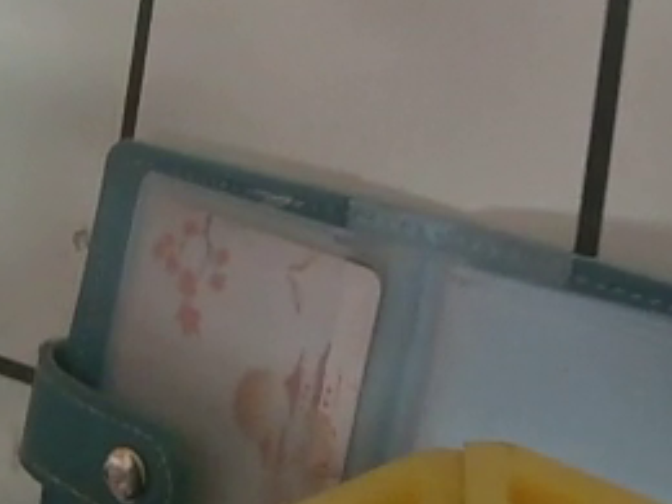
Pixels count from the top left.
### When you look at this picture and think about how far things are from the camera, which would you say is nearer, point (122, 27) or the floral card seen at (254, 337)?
It looks like the floral card seen at (254, 337) is nearer.

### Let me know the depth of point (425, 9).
About 16.9 cm.

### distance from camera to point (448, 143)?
Point (448, 143) sits about 16.6 cm away.

